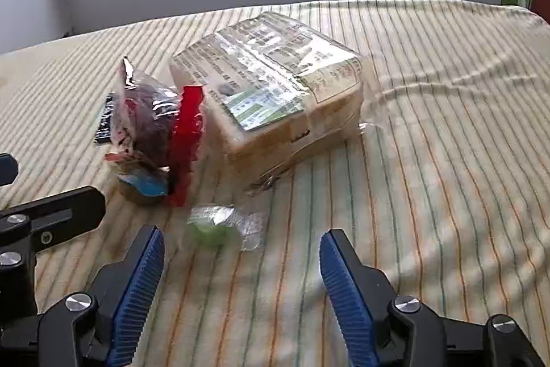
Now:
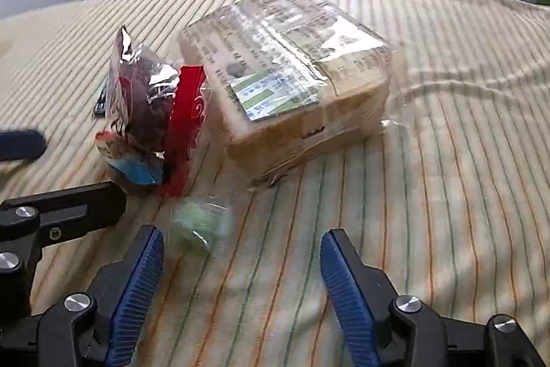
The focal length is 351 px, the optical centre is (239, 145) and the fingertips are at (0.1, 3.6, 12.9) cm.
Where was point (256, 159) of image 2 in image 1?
[252, 165]
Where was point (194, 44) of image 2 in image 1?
[185, 70]
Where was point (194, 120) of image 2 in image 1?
[194, 136]
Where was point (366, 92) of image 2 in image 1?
[343, 98]
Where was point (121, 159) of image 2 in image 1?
[132, 174]
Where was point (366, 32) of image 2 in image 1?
[339, 47]
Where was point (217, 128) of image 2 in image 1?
[215, 141]
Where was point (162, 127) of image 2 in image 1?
[166, 144]
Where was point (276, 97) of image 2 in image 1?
[265, 109]
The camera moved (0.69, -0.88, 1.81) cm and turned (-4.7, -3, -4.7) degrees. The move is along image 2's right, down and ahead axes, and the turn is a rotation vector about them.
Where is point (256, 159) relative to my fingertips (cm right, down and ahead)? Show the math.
In image 1: (252, 165)
Lens distortion: small
Without the rotation = (252, 165) rotated by (4.7, 3, 4.7) degrees = (270, 138)
Parallax in y = 138 - 159 = -21 px
Pixels from centre = 138 - 145 = -7 px
Depth = (focal length × move down - pixels from centre × move ahead) / parallax = (351 × (-0.88) - (-7) × 1.81) / (-21) = (-308.88 - (-12.67)) / (-21) = -296.21 / (-21) = 14.1 cm
Right of the camera = (x - centre x) × depth / focal length = (256 - 239) × 14.1 / 351 = 0.7 cm
Down from the camera = (y - centre y) × depth / focal length = (159 - 145) × 14.1 / 351 = 0.6 cm
From the fingertips = (right, down, depth) - fingertips = (0.7, 0.6, 14.1) - (0.1, 3.6, 12.9) = (0.6, -3.0, 1.2) cm
Would closing now pinch that exact spot? no
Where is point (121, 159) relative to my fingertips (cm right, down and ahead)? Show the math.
In image 1: (132, 174)
Lens distortion: small
Without the rotation = (132, 174) rotated by (4.7, 3, 4.7) degrees = (151, 137)
Parallax in x = 151 - 121 = 30 px
Pixels from centre = 151 - 239 = -88 px
Depth = (focal length × move right - pixels from centre × move ahead) / parallax = (351 × 0.69 - (-88) × 1.81) / 30 = (242.19 - (-159.28)) / 30 = 401.47 / 30 = 13.4 cm
Right of the camera ≈ -4.7 cm
Down from the camera ≈ 0.5 cm
From the fingertips = (right, down, depth) - fingertips = (-4.7, 0.5, 13.4) - (0.1, 3.6, 12.9) = (-4.8, -3.1, 0.5) cm
Would closing now pinch that exact spot? no
